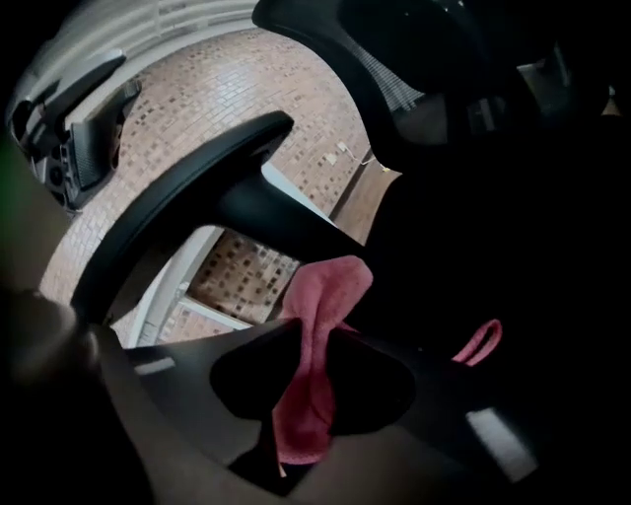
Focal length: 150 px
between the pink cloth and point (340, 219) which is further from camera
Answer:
Of the pink cloth and point (340, 219), the one sitting further away is point (340, 219).
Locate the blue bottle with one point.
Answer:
This photo doesn't show any blue bottle.
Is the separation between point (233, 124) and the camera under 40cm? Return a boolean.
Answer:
False
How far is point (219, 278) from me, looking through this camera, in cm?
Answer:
Point (219, 278) sits 86.9cm from the camera.
